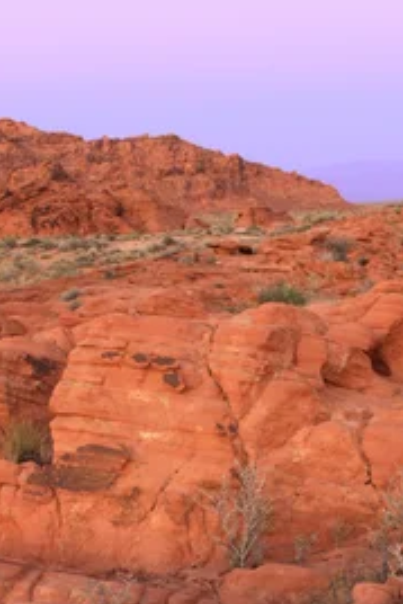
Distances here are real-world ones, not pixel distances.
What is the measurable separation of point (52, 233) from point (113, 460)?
31.8m

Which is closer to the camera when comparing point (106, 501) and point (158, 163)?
point (106, 501)

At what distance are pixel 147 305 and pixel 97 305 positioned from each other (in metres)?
6.23

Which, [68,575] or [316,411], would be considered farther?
[316,411]

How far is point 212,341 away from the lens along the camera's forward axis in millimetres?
8473

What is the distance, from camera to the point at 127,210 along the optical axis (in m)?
42.1

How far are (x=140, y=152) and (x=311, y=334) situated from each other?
6422cm

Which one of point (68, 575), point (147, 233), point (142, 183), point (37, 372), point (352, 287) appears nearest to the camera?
point (68, 575)

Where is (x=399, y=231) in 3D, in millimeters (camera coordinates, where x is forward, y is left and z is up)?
(26829, -5433, 1893)

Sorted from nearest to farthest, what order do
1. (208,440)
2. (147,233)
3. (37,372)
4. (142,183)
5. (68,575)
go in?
(68,575) < (208,440) < (37,372) < (147,233) < (142,183)

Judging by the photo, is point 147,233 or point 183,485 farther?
point 147,233

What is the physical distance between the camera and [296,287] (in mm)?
17534

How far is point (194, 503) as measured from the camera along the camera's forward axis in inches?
300

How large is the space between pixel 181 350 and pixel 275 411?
1045 millimetres

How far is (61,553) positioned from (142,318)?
91.5 inches

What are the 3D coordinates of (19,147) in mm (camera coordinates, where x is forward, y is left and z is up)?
(72451, 13464, 11182)

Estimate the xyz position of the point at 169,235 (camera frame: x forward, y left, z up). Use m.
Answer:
(34.77, 1.14, 2.32)

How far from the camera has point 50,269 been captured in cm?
2724

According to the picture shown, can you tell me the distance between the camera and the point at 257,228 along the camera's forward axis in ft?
122

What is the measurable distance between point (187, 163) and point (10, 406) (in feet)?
198

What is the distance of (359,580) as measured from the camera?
21.7ft

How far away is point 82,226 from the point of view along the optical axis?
134 ft

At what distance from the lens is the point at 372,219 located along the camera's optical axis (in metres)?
28.8
